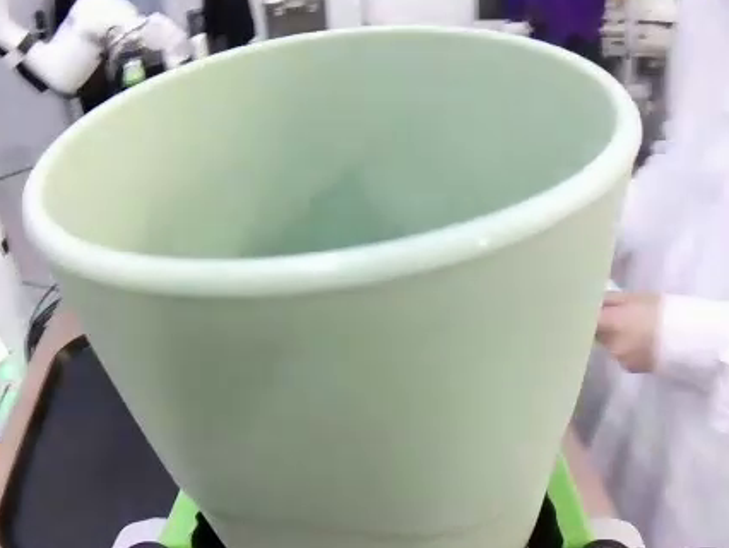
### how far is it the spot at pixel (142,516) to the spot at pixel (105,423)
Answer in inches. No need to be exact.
They're about 6in apart.

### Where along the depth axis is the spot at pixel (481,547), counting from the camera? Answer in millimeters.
I'd estimate 91mm.

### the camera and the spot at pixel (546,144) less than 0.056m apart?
No.

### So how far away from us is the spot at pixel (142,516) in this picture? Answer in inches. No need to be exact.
It's roughly 19in from the lens.

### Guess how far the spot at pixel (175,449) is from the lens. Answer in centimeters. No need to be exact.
8cm, roughly.

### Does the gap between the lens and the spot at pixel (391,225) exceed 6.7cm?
Yes.

